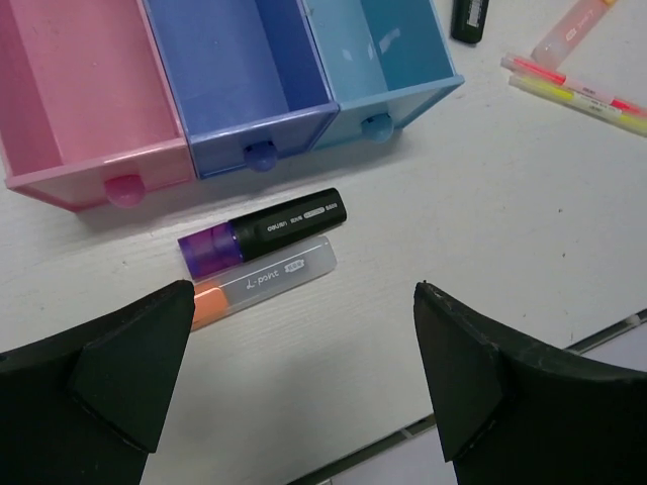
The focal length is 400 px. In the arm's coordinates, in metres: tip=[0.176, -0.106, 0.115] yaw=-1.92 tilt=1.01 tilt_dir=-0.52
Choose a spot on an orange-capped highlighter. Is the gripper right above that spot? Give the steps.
Orange-capped highlighter: at (273, 275)
Spot straight below the gripper: (266, 289)
Gap right in the picture ≈ 0.004 m
Gap up in the picture ≈ 0.009 m
Picture right, in the arm's axes = (cos(yaw), sin(yaw)) = (cos(-1.92), sin(-1.92)) = (-0.342, -0.940)
Picture up, in the arm's axes = (-sin(yaw), cos(yaw)) = (0.940, -0.342)
Move = gap right × picture right + gap up × picture up = 0.004 × (-0.342, -0.940) + 0.009 × (0.940, -0.342) = (0.007, -0.007) m
New position = tip + move = (0.176, -0.106) + (0.007, -0.007) = (0.183, -0.113) m
Distance to move = √(0.007² + (-0.007)²) = 0.010 m
Lined up (within 0.02 m)? 0.010 < 0.02, so yes
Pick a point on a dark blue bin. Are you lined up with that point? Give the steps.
Dark blue bin: at (255, 101)
Spot straight below the gripper: (266, 289)
Gap right in the picture ≈ -0.010 m
Gap up in the picture ≈ 0.120 m
Picture right, in the arm's axes = (cos(yaw), sin(yaw)) = (cos(-1.92), sin(-1.92)) = (-0.342, -0.940)
Picture up, in the arm's axes = (-sin(yaw), cos(yaw)) = (0.940, -0.342)
Move = gap right × picture right + gap up × picture up = -0.010 × (-0.342, -0.940) + 0.120 × (0.940, -0.342) = (0.116, -0.032) m
New position = tip + move = (0.176, -0.106) + (0.116, -0.032) = (0.292, -0.138) m
Distance to move = √(0.116² + (-0.032)²) = 0.120 m
Lined up (within 0.02 m)? 0.120 ≥ 0.02, so no
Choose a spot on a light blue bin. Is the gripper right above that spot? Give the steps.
Light blue bin: at (389, 70)
Spot straight below the gripper: (266, 289)
Gap right in the picture ≈ 0.080 m
Gap up in the picture ≈ 0.148 m
Picture right, in the arm's axes = (cos(yaw), sin(yaw)) = (cos(-1.92), sin(-1.92)) = (-0.342, -0.940)
Picture up, in the arm's axes = (-sin(yaw), cos(yaw)) = (0.940, -0.342)
Move = gap right × picture right + gap up × picture up = 0.080 × (-0.342, -0.940) + 0.148 × (0.940, -0.342) = (0.112, -0.126) m
New position = tip + move = (0.176, -0.106) + (0.112, -0.126) = (0.288, -0.232) m
Distance to move = √(0.112² + (-0.126)²) = 0.169 m
Lined up (within 0.02 m)? 0.169 ≥ 0.02, so no
